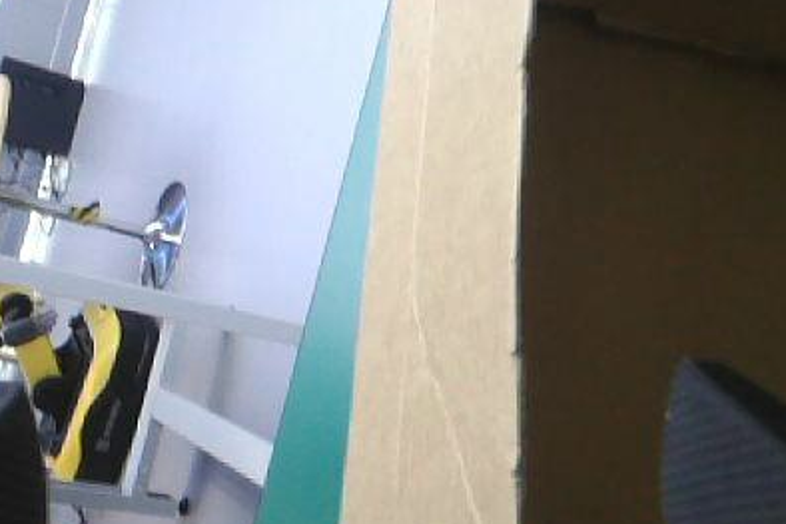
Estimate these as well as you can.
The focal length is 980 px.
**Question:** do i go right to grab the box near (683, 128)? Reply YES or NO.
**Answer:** YES

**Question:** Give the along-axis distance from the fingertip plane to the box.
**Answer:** 17.8 centimeters

